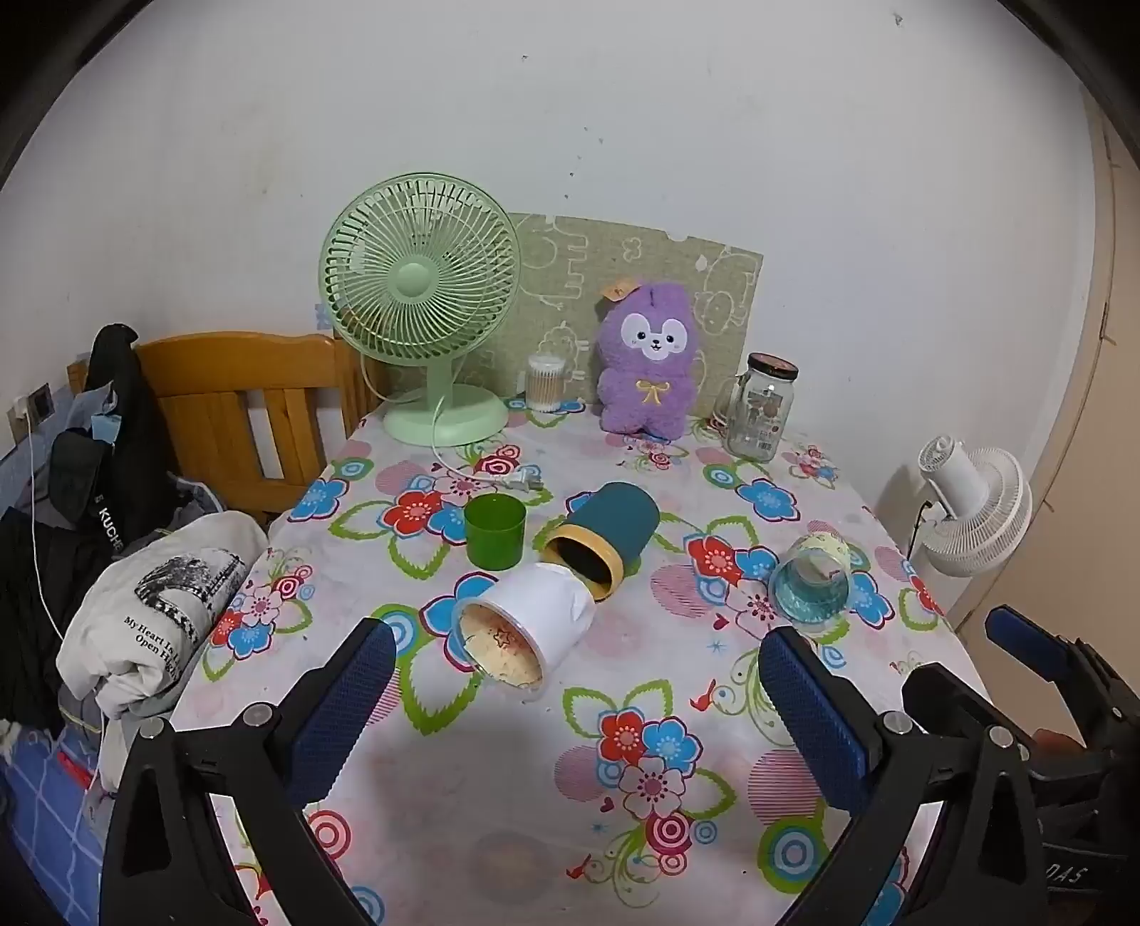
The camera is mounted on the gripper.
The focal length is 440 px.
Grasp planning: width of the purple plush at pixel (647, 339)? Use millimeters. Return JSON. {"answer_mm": 122}
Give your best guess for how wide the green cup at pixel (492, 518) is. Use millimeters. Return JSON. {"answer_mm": 47}
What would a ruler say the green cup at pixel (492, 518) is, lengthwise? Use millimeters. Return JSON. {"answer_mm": 68}
